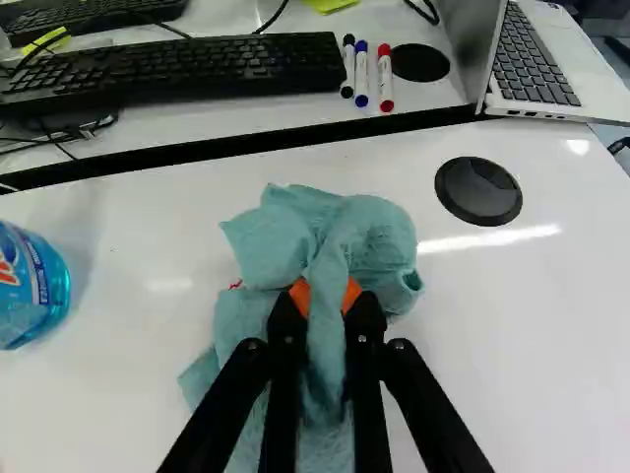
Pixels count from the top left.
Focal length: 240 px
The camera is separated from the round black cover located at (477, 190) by 24.8 cm.
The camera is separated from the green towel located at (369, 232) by 14.7 cm.
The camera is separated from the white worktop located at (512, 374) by 18.3 cm.
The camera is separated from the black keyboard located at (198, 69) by 28.3 cm.
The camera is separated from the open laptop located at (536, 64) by 31.4 cm.
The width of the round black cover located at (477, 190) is 8.9 cm.
